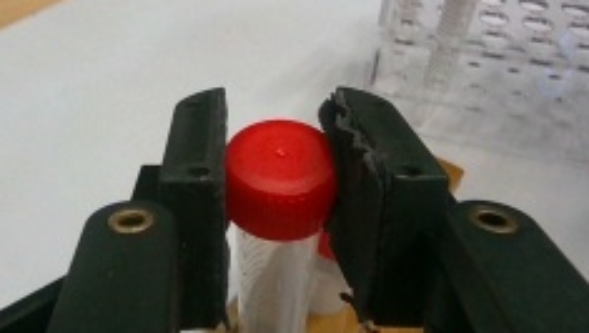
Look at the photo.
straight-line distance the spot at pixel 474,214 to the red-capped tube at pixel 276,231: 3 centimetres.
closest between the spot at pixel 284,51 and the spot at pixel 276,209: The spot at pixel 276,209.
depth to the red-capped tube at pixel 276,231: 9 centimetres.
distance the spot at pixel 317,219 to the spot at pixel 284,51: 34 centimetres.
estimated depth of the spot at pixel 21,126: 33 centimetres.
